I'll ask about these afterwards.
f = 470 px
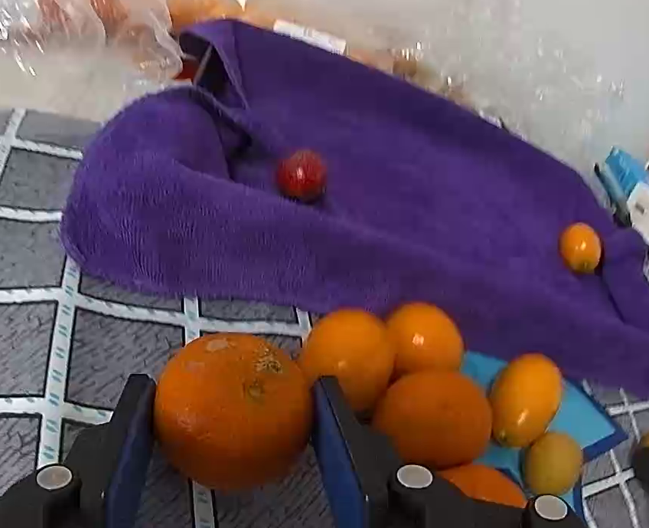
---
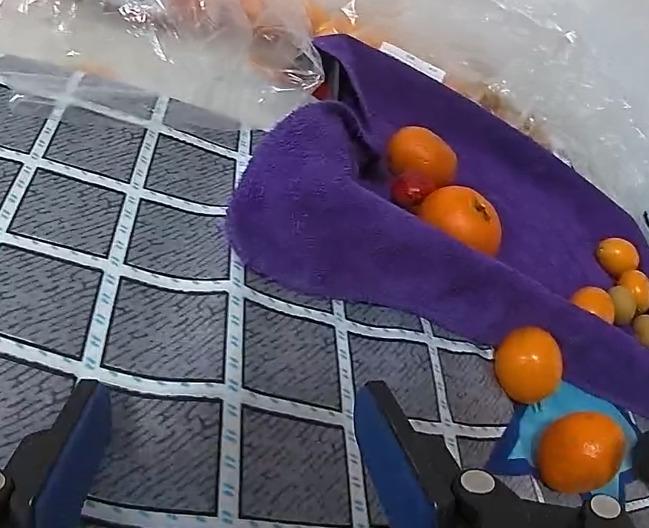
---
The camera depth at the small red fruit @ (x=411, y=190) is 23 cm.
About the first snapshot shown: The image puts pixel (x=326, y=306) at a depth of 17 cm.
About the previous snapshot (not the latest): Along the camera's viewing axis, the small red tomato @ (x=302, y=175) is 21 cm out.
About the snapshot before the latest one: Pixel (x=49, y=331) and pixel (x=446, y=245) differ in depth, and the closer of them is pixel (x=49, y=331).
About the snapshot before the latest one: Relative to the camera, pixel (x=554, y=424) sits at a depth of 20 cm.
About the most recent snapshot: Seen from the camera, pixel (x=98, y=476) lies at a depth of 10 cm.
